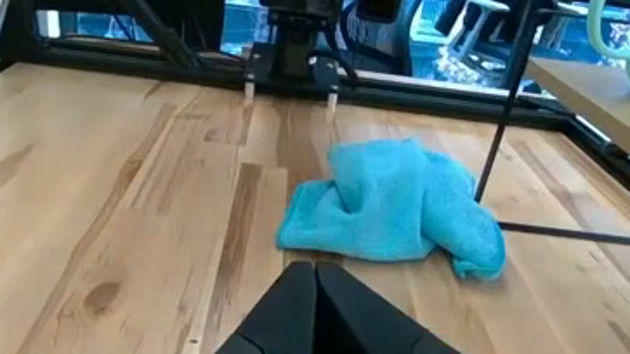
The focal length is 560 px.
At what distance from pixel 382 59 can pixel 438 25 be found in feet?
2.964

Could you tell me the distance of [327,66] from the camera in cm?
77.4

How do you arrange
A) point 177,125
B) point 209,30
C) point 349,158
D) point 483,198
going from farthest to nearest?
point 209,30 → point 177,125 → point 483,198 → point 349,158

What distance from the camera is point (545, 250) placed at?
481mm

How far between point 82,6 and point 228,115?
0.426 metres

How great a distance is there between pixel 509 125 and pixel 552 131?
0.203 feet

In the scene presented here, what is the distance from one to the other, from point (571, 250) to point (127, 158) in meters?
0.397

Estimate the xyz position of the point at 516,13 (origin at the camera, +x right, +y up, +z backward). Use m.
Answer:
(1.071, 0.878, -3.145)

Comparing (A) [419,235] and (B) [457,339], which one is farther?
(A) [419,235]

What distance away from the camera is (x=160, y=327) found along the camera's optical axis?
1.062 feet

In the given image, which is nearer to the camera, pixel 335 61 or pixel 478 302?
pixel 478 302

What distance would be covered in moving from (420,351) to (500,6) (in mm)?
3453

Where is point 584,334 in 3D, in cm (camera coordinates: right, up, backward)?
(17.7, -10.4, -38.7)

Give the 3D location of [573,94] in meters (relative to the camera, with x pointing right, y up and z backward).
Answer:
(0.159, 0.051, -0.365)

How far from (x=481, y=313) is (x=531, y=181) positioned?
0.260m

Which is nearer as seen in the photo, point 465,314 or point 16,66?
point 465,314

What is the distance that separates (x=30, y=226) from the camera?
1.283 ft

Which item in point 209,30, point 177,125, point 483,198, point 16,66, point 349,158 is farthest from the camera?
point 209,30

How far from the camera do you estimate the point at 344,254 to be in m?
0.423

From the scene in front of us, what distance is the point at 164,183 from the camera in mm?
485

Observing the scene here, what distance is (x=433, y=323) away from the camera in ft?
1.217

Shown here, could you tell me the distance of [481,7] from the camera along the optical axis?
3.367 meters

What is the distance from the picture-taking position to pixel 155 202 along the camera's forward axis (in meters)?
0.452
